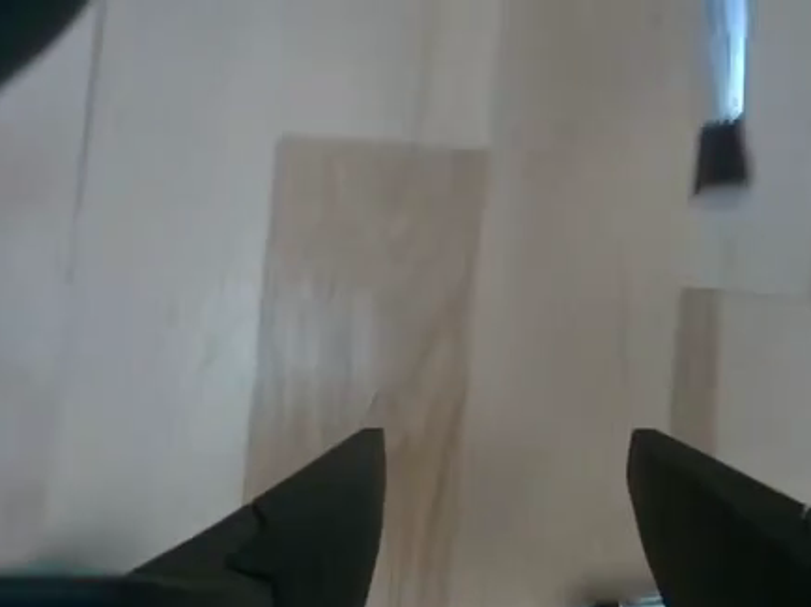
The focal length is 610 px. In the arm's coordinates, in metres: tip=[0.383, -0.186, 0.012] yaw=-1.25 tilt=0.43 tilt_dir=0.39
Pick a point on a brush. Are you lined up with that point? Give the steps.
Brush: pixel (720, 174)
Going straight down, the gripper lands at: (516, 438)
Error right in the picture ≈ 0.045 m
Error up in the picture ≈ 0.057 m
Picture right, in the arm's axes = (cos(yaw), sin(yaw)) = (cos(-1.25), sin(-1.25)) = (0.315, -0.949)
Picture up, in the arm's axes = (-sin(yaw), cos(yaw)) = (0.949, 0.315)
Move = error right · picture right + error up · picture up = 0.045 · (0.315, -0.949) + 0.057 · (0.949, 0.315) = (0.068, -0.025) m
Target = tip + move = (0.383, -0.186) + (0.068, -0.025) = (0.451, -0.211) m
Distance to move = √(0.068² + (-0.025)²) = 0.072 m
Lined up (within 0.02 m)? 0.072 ≥ 0.02, so no
